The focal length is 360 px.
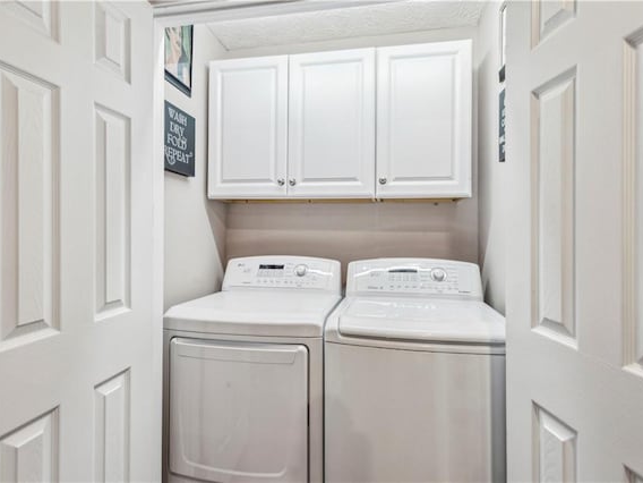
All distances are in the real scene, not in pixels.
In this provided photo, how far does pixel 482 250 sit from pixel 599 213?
1453mm

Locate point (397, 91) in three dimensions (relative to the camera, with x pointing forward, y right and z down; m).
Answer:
(1.90, 0.41, -0.80)

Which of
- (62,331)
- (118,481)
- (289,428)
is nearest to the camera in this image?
(62,331)

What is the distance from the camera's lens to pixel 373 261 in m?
2.04

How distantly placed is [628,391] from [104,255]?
121 cm

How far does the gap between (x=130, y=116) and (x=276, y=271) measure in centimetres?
120

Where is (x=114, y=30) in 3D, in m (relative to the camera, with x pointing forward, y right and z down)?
(1.03, -0.59, -0.61)

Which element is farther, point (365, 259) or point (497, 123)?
point (365, 259)

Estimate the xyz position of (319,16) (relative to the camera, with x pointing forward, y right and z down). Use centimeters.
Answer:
(202, -1, -127)

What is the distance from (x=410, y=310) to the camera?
158 centimetres

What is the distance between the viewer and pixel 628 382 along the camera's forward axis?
1.95ft

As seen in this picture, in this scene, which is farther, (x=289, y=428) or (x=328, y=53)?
(x=328, y=53)

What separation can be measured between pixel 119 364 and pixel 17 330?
368mm

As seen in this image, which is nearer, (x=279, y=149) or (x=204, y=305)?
(x=204, y=305)

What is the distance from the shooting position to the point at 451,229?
219 centimetres

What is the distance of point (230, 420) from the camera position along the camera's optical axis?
56.4 inches

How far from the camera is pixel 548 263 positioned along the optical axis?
31.8 inches

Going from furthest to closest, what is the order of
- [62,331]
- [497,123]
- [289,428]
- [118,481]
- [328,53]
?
[328,53] → [497,123] → [289,428] → [118,481] → [62,331]

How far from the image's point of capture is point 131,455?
44.2 inches

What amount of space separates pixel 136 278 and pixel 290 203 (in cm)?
136

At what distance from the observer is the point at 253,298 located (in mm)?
1872

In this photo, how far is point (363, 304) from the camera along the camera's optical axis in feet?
5.65
